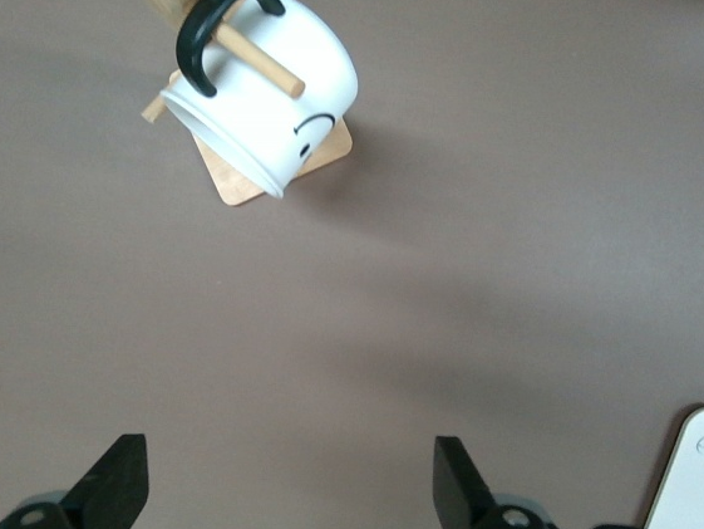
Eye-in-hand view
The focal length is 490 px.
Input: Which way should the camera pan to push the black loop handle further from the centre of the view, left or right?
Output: Right
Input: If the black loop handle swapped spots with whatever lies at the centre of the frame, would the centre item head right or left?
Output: Left
